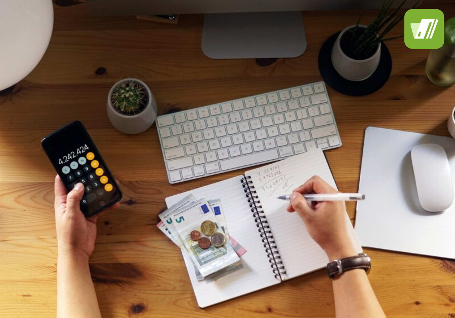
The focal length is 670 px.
### Report the longest visible dimension of the monitor stand seen at <254, 35>.
[1] 7.1 inches
[2] 12.6 inches
1

### Please work out how wide the lined notebook page seen at <243, 235> is.
[1] 1.5 inches
[2] 5.3 inches
[3] 2.9 inches
2

### Measure the width of the white pen seen at <329, 196> from the image.
0.4 inches.

### I'd like to know the width of the spiral notebook seen at <264, 227>.
[1] 37.1 inches
[2] 11.9 inches
[3] 21.1 inches
[4] 65.4 inches
2

